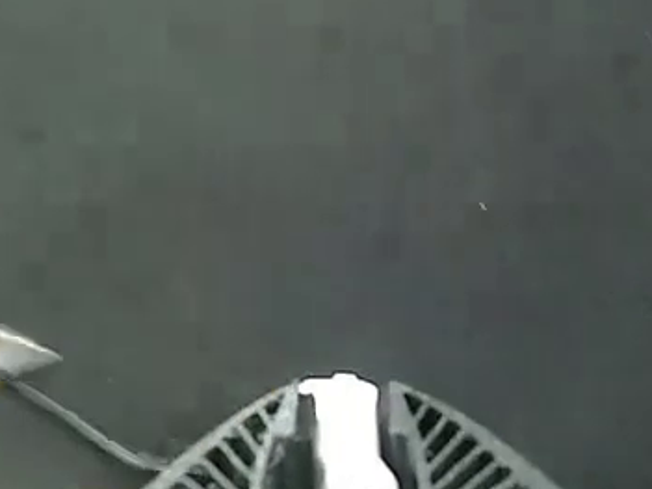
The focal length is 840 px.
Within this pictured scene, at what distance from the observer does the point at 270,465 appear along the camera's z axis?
0.11 meters

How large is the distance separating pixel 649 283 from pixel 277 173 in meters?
0.12

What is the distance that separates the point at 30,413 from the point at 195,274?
2.48 inches

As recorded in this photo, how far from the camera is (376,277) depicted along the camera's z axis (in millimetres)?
259

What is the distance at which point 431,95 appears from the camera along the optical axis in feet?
0.95

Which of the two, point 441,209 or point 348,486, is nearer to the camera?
point 348,486

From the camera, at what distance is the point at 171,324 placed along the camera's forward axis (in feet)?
0.87

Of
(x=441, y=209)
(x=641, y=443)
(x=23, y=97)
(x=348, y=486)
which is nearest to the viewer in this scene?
(x=348, y=486)

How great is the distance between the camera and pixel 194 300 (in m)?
0.27

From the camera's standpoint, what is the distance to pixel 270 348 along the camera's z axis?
0.834 ft

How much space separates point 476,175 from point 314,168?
0.05 m

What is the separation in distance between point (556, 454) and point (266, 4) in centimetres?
19.8

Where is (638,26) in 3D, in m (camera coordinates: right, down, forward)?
(0.108, -0.076, 0.286)

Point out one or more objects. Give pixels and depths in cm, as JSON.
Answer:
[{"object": "held plug", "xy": [337, 478], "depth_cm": 12.4}]

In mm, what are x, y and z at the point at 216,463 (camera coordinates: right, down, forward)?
(-15, 30, 114)

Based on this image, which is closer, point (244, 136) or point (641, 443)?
point (641, 443)

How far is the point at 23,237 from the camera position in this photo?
29.1cm

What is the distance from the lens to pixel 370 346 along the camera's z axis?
0.815 feet
